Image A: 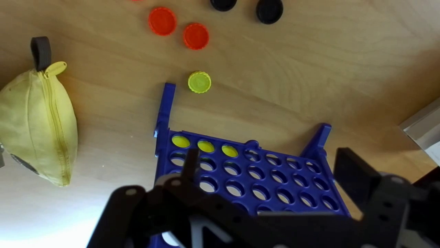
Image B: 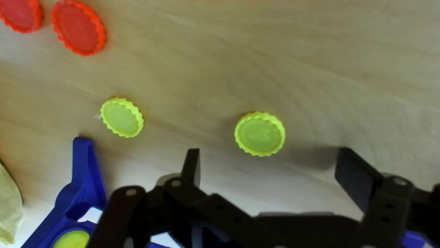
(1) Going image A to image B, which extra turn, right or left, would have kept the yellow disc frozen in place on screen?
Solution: left
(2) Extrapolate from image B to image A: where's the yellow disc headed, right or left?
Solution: right
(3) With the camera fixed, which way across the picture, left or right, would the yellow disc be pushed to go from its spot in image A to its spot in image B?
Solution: left
